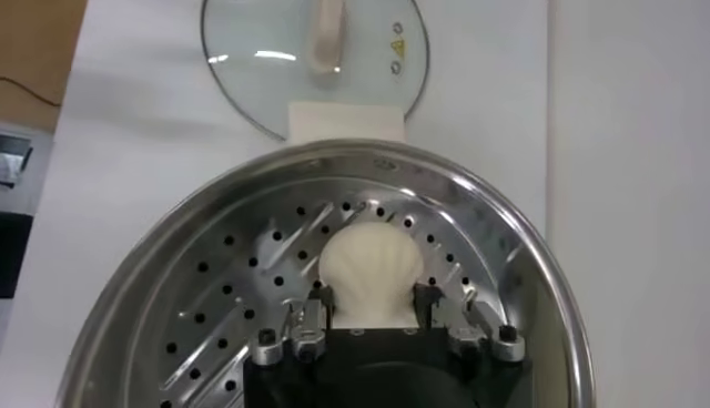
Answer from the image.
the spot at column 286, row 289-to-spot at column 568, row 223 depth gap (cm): 24.0
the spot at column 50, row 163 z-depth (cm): 36.7
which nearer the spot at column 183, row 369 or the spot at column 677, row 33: spot at column 183, row 369
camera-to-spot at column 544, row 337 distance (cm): 24.9
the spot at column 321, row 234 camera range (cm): 27.6
